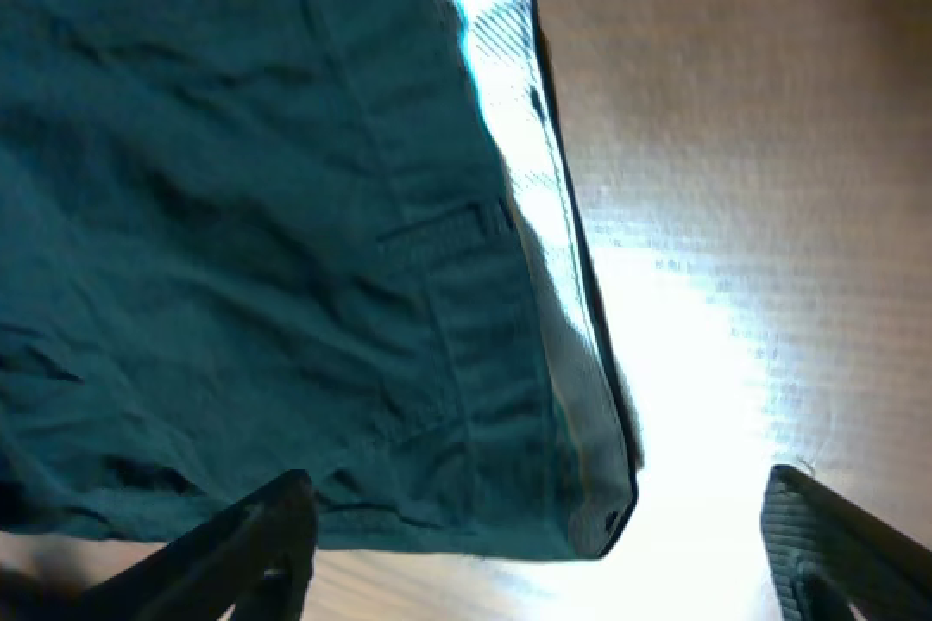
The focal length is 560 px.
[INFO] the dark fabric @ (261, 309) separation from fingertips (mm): 162
